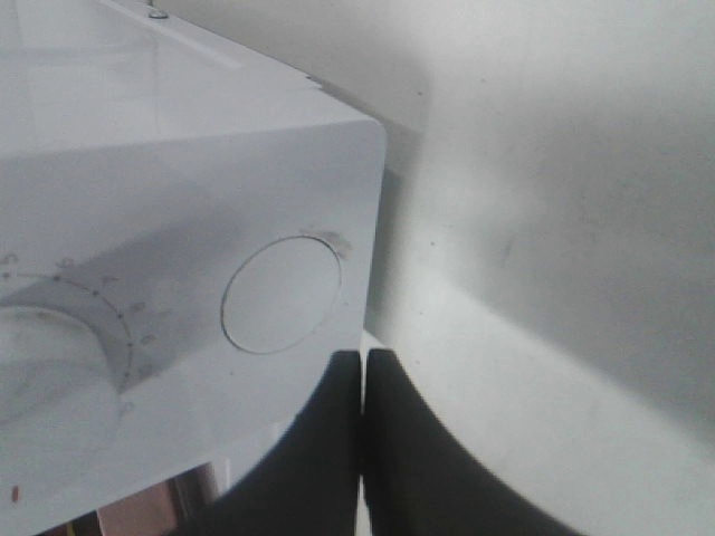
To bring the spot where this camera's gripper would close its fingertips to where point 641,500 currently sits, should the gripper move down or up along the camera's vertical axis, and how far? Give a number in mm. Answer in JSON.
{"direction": "down", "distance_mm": 23}

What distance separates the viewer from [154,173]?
0.111m

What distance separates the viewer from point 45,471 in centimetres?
10.8

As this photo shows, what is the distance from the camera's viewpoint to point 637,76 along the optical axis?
10.4cm

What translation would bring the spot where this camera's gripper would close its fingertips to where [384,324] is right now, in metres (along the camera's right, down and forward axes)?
(0.009, -0.005, 0.068)

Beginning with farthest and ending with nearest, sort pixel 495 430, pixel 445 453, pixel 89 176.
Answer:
pixel 495 430
pixel 89 176
pixel 445 453

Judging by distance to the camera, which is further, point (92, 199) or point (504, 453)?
point (504, 453)

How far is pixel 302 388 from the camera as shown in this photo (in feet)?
0.544

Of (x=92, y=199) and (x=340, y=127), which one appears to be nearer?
(x=92, y=199)

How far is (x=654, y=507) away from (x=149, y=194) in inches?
4.84

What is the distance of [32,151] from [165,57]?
0.090 m

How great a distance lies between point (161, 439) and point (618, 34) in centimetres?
13.8

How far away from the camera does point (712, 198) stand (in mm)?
97

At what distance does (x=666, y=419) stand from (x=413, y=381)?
0.082 metres

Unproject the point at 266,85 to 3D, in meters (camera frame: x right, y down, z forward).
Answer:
(-0.025, -0.045, 0.156)

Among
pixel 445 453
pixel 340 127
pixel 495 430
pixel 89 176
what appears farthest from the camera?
pixel 495 430

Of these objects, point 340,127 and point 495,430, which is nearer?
point 340,127

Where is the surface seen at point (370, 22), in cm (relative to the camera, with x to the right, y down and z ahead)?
(0.4, -6.7, 16.6)

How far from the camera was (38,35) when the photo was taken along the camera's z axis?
0.615 feet

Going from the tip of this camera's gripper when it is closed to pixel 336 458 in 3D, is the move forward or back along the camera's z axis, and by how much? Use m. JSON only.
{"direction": "back", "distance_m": 0.043}

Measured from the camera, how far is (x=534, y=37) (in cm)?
12.1

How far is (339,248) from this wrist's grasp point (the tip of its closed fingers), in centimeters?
4.2

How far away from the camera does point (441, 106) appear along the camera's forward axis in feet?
0.485

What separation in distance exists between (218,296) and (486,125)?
77 millimetres

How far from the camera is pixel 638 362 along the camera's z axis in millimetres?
115

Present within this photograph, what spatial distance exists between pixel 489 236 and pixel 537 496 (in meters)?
0.069

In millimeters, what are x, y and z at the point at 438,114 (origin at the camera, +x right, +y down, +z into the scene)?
(22, -35, 150)
